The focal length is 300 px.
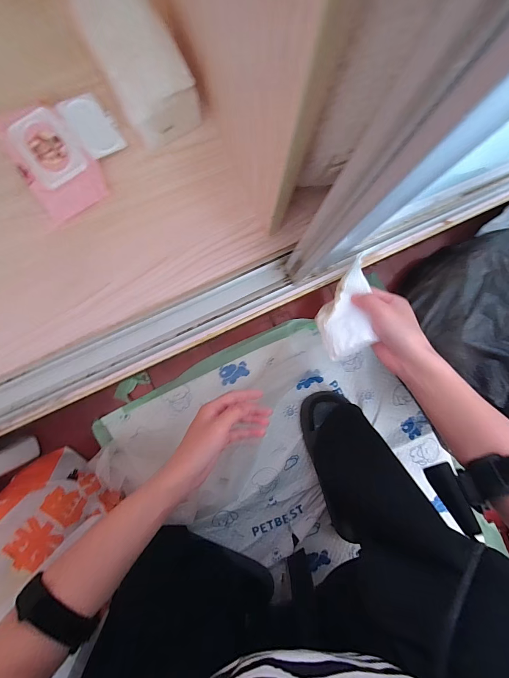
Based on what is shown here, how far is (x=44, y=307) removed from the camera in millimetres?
419

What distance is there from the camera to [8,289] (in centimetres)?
42.1

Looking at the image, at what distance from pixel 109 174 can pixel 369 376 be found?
517 millimetres

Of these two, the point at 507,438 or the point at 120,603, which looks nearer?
the point at 507,438

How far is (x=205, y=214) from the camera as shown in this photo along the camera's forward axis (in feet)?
1.447

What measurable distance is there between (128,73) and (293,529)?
71.6 centimetres

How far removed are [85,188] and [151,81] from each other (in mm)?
157

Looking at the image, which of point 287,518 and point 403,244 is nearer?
point 403,244

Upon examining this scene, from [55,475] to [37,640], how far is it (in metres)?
0.264

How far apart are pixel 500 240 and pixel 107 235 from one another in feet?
1.812

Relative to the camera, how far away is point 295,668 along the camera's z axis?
0.187 m

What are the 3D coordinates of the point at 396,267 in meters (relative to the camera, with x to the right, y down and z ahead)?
(0.263, -0.133, 0.556)

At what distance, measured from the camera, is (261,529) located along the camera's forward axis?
0.535 m

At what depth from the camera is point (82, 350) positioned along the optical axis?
421 mm

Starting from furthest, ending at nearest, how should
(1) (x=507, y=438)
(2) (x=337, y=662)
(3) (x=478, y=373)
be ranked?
(3) (x=478, y=373) > (1) (x=507, y=438) > (2) (x=337, y=662)

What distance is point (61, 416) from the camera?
0.516 m

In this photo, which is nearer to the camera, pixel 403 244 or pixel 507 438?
pixel 507 438

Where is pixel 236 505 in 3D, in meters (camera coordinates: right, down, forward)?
(-0.031, 0.284, 0.514)

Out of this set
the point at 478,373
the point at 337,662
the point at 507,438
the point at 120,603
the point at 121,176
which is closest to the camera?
the point at 337,662

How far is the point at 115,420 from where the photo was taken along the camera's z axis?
514 millimetres

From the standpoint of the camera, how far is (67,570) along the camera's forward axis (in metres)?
0.271

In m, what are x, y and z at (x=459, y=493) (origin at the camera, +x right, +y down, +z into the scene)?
(0.213, 0.160, 0.313)

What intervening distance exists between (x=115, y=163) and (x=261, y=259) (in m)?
0.242
